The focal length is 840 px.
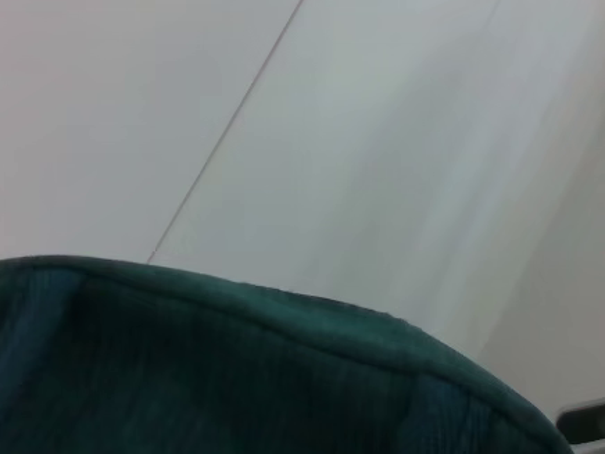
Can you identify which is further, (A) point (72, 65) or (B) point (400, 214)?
(B) point (400, 214)

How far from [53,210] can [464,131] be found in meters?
0.672

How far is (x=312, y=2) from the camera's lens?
28.30 inches

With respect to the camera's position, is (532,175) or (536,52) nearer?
(536,52)

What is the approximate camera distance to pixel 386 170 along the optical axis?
38.02 inches

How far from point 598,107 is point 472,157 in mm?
602

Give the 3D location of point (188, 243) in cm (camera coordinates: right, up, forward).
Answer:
(-9.6, -1.4, 70.8)

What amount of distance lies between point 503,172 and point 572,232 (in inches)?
18.04

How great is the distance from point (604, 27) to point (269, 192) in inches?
36.58

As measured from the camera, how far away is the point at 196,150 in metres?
0.669

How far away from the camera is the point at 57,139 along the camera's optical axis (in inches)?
21.67

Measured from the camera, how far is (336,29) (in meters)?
0.765

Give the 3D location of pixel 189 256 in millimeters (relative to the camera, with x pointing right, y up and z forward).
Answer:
(-96, -25, 718)

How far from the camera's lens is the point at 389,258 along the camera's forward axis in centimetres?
107.8

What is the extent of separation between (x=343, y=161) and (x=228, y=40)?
0.256 meters

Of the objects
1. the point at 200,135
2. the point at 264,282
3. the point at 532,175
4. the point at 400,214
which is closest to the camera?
the point at 200,135

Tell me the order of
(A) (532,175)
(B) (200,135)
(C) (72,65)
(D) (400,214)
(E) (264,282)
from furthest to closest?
(A) (532,175)
(D) (400,214)
(E) (264,282)
(B) (200,135)
(C) (72,65)

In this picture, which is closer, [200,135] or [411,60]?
[200,135]

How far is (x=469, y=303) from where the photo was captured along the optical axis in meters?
1.457

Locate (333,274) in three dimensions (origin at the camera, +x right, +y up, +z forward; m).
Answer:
(0.036, -0.054, 0.961)

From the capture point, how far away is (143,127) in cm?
61.1

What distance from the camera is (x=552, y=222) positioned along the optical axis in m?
1.724

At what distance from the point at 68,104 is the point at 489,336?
1.276 metres
